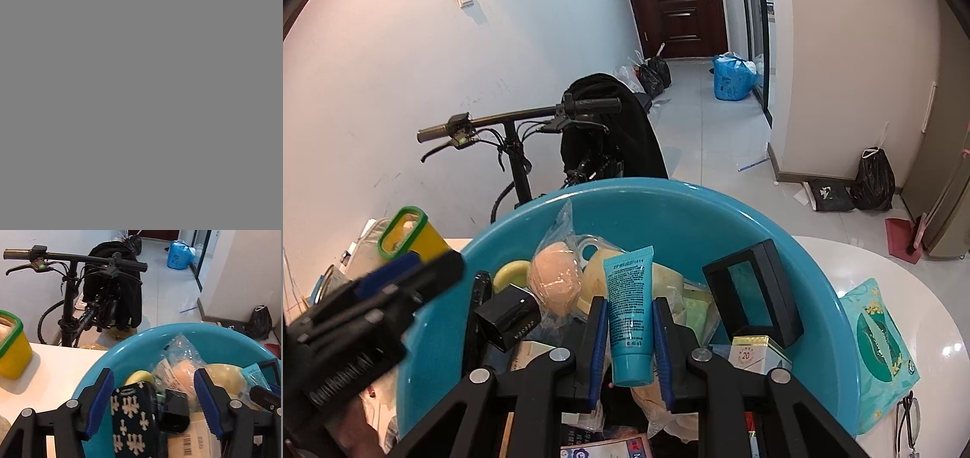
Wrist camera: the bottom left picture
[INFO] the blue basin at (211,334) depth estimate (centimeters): 25
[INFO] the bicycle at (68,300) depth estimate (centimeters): 53
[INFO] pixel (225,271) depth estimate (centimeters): 112
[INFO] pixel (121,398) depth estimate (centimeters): 19
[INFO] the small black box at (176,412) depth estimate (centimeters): 15
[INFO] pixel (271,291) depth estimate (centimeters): 116
